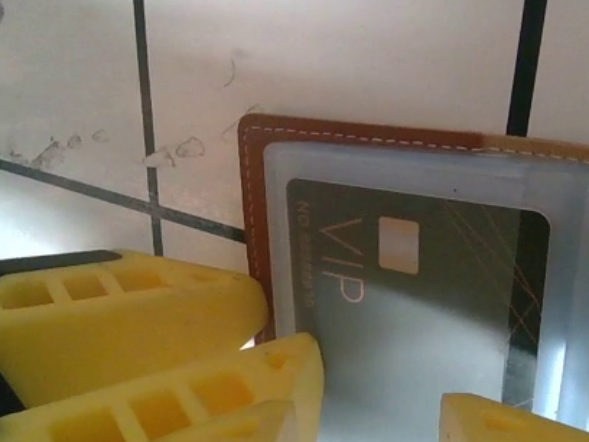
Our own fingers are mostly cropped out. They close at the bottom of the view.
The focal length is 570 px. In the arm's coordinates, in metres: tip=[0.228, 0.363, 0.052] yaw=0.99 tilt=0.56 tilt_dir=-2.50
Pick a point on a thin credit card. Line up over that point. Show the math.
Thin credit card: pixel (420, 289)
Where the gripper would land: (431, 355)
Error right in the image ≈ -0.002 m
Error up in the image ≈ 0.014 m
Image right, in the arm's axes = (cos(yaw), sin(yaw)) = (cos(0.99), sin(0.99)) = (0.549, 0.836)
Image up, in the arm's axes = (-sin(yaw), cos(yaw)) = (-0.836, 0.549)
Move = error right × image right + error up × image up = -0.002 × (0.549, 0.836) + 0.014 × (-0.836, 0.549) = (-0.013, 0.006) m
Target = tip + move = (0.228, 0.363) + (-0.013, 0.006) = (0.215, 0.369) m
Length of the move = √((-0.013)² + 0.006²) = 0.014 m
Lined up to begin with (within 0.02 m)? 0.014 < 0.02, so yes
